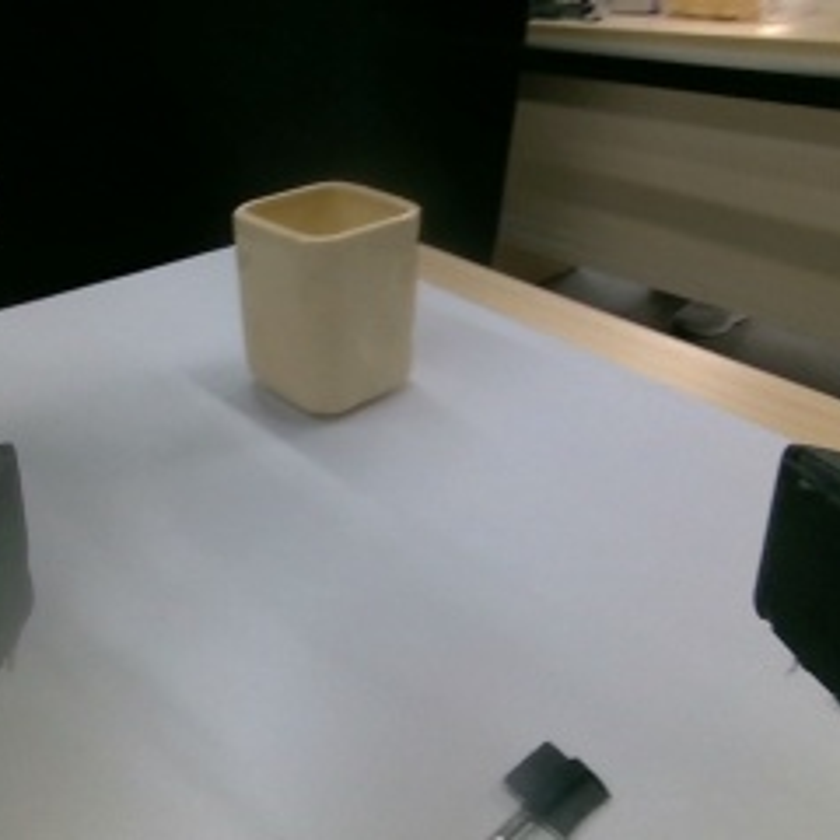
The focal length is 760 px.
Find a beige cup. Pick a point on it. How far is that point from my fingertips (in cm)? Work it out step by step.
Where the fingertips would meet: at (383, 462), depth ≈ 11.2 cm
Beige cup: at (330, 288), depth ≈ 39.2 cm
Ahead = object depth − fingertip depth = 39.2 − 11.2 = 28.0 cm
Right of the fingertips ≈ -0.5 cm
Down from the fingertips ≈ -7.3 cm
Straight-line distance = √(ahead² + right² + down²) = √(28.0² + (-0.5)² + (-7.3)²) = 28.9 cm
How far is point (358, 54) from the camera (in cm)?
106.0
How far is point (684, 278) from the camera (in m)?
1.507
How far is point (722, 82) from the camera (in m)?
1.011
